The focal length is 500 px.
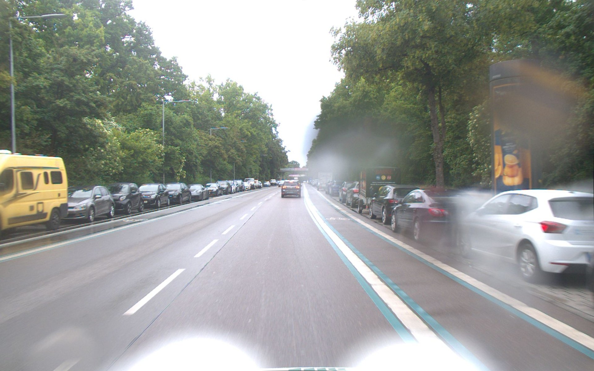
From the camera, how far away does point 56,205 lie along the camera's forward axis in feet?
56.7

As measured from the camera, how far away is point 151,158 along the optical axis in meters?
37.4

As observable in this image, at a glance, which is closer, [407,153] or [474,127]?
[474,127]

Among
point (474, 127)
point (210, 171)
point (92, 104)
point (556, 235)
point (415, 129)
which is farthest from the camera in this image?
point (210, 171)

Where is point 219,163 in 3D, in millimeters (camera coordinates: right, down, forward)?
(-12079, -2675, 72899)

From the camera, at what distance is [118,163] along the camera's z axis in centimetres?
3365

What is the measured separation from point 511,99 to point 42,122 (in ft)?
74.8

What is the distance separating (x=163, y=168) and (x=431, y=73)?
2810 centimetres

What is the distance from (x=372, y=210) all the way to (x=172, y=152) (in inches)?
1051

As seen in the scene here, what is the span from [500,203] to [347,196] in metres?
25.4

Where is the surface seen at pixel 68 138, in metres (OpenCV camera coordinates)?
(-12.46, -2.23, 26.68)

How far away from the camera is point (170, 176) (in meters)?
48.6

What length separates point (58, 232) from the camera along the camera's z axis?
16.2m

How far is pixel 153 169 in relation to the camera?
127ft

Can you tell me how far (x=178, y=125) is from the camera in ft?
153

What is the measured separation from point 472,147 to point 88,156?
917 inches

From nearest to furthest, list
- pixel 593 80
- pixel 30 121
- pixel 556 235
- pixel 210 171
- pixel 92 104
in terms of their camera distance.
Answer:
pixel 556 235, pixel 593 80, pixel 30 121, pixel 92 104, pixel 210 171

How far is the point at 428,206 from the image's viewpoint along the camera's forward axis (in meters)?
13.0

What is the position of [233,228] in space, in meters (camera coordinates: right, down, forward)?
(-2.19, 1.42, 16.09)

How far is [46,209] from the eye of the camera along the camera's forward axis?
16.7m

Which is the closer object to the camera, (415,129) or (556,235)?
(556,235)

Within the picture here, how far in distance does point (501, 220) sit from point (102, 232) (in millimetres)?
12254

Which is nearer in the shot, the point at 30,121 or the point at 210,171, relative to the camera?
the point at 30,121
